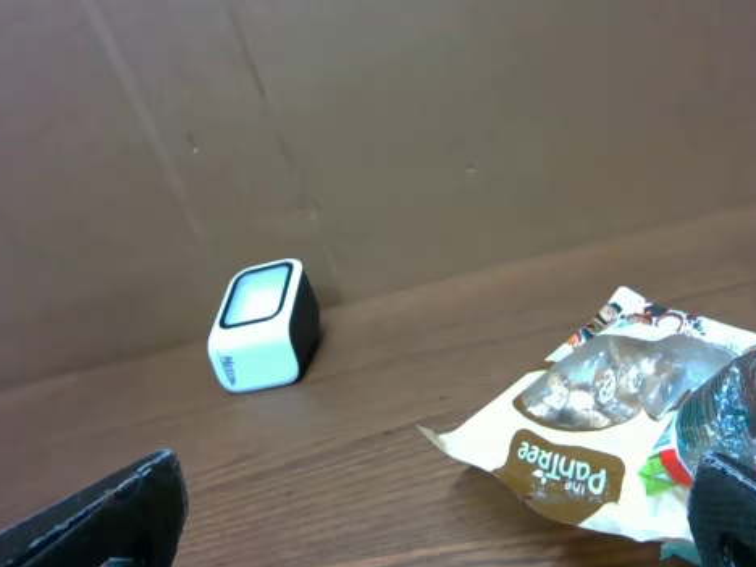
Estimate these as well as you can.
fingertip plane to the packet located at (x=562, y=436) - 17.0 cm
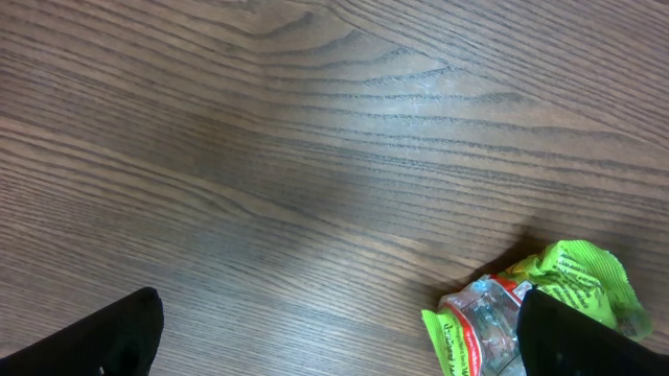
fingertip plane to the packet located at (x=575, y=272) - 9.9 cm
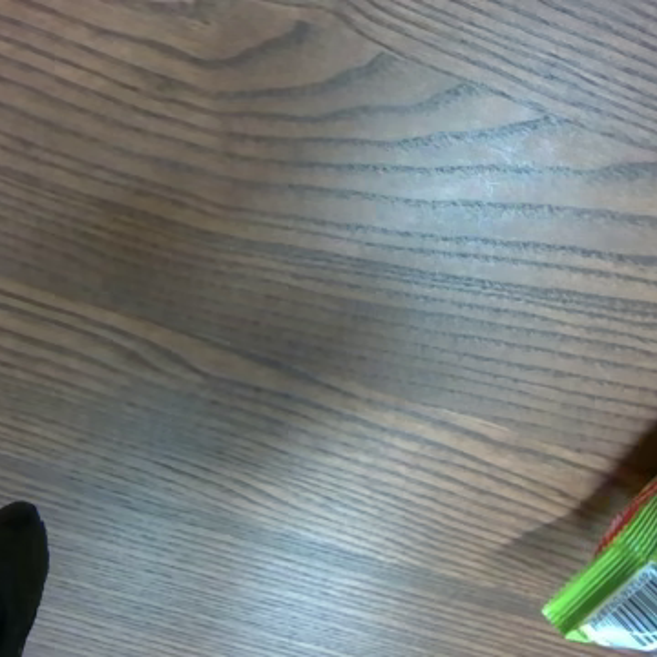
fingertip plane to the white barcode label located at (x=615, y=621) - 6.8 cm
